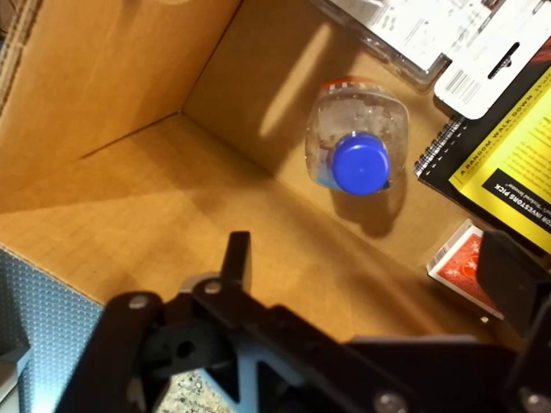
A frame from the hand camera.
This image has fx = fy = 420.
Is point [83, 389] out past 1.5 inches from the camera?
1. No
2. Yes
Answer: 2.
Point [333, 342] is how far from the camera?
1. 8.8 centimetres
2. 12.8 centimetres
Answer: 1.
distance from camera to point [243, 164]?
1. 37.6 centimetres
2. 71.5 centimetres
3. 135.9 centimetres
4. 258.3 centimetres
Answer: 1.
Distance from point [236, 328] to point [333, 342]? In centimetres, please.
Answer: 2.2 centimetres
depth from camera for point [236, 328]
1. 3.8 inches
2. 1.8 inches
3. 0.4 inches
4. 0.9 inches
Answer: 1.
